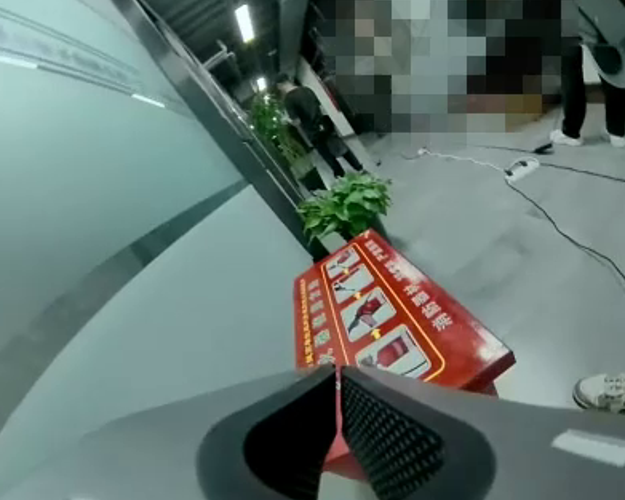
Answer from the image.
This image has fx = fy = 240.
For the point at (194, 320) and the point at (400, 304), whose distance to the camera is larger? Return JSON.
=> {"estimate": "point at (194, 320)"}
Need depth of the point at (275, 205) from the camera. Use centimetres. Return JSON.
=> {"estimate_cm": 142.2}
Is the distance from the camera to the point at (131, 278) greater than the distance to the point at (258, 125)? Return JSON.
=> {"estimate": false}
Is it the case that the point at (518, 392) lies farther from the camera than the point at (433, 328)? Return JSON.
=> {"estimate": true}
